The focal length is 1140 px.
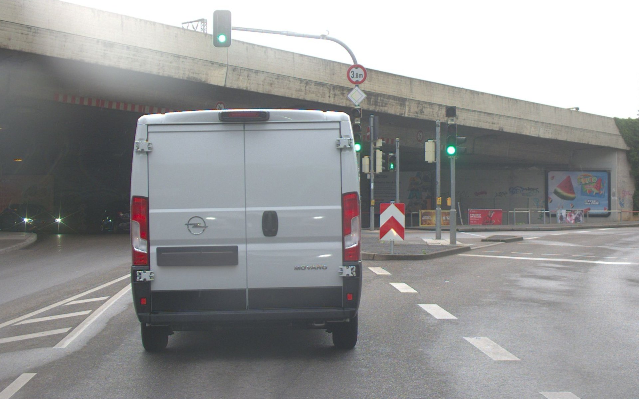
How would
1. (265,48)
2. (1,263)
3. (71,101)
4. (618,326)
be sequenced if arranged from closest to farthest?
(618,326) < (1,263) < (71,101) < (265,48)

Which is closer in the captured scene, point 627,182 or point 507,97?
point 507,97

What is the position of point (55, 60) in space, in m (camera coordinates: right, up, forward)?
(-8.26, 4.24, 36.01)

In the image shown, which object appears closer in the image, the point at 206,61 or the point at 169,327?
the point at 169,327

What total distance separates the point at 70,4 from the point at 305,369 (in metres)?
27.3

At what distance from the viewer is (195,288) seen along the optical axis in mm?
9627

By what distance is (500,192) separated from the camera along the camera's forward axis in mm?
68005

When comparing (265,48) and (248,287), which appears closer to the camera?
(248,287)

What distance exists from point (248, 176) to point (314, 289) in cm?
111

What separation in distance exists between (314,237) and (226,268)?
787mm

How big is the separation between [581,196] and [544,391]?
6070cm

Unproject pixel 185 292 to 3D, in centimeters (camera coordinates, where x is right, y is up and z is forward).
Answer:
(-111, -81, 965)

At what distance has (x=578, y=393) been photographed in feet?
28.4

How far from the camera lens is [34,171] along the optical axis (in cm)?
6961

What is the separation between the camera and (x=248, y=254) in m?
9.68

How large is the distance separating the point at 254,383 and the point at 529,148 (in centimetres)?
5533

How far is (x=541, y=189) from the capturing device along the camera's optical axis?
67869mm

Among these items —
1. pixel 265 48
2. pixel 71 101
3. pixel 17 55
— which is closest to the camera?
pixel 17 55

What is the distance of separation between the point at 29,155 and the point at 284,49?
93.4 feet

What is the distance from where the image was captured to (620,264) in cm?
2286

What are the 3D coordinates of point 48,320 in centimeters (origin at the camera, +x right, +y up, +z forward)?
(-314, -144, 1329)

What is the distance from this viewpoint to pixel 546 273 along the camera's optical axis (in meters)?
19.3

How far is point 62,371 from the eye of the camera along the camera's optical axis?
9543 millimetres
